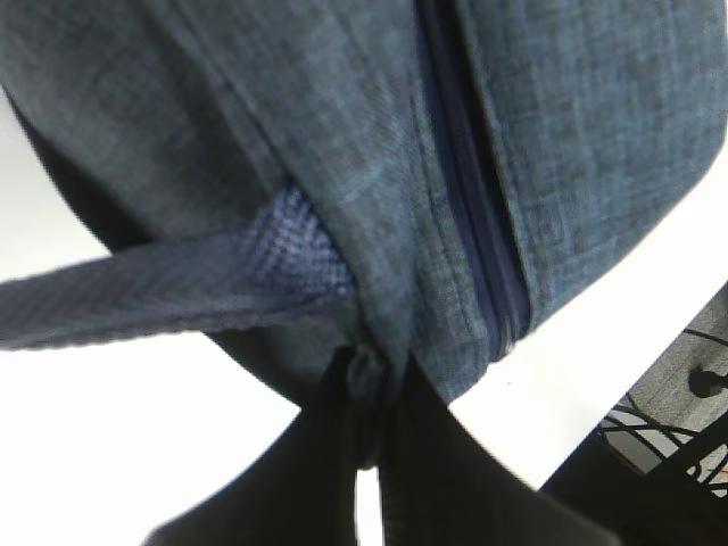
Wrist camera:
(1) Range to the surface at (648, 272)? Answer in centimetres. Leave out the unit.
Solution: 37
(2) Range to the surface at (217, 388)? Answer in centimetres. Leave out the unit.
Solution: 29
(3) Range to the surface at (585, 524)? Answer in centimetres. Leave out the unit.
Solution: 6
